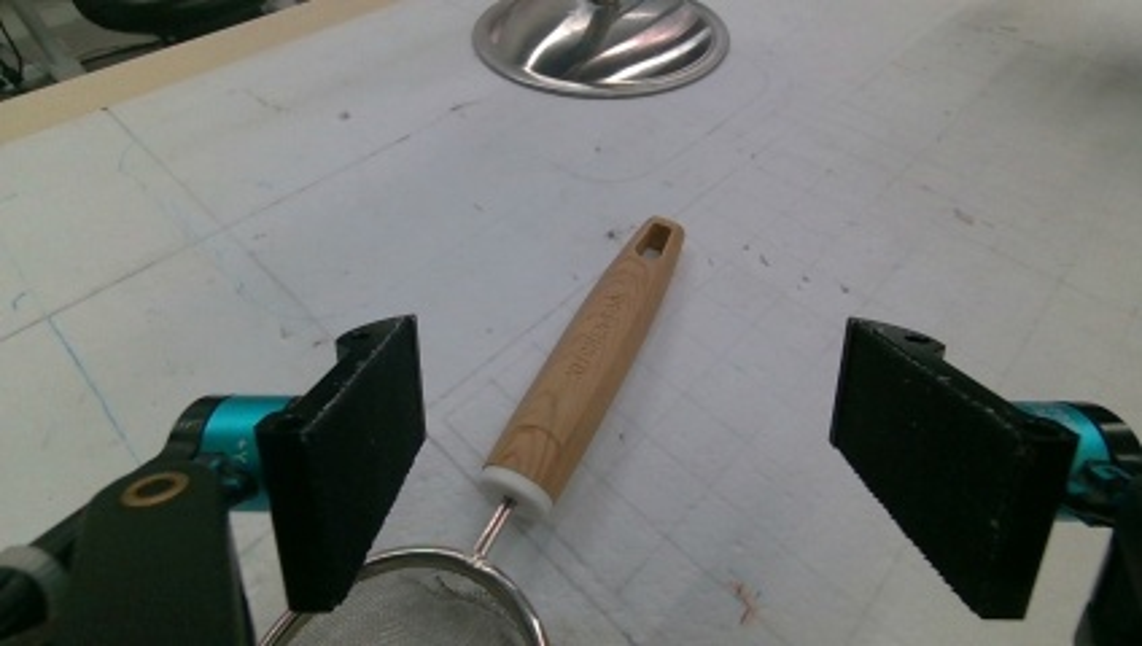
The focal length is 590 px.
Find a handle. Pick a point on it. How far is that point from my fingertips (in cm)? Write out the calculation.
Where the fingertips would meet: pixel (621, 361), depth ~ 11.4 cm
Handle: pixel (540, 448), depth ~ 15.3 cm
Forward = object depth - fingertip depth = 15.3 - 11.4 = 3.9 cm
Right of the fingertips ~ -1.8 cm
Down from the fingertips ~ 2.5 cm
Total distance = sqrt(forward**2 + right**2 + down**2) = sqrt(3.9**2 + (-1.8)**2 + 2.5**2) = 5.0 cm
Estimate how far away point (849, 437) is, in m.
0.102
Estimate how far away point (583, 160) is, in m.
0.266
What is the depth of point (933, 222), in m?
0.240
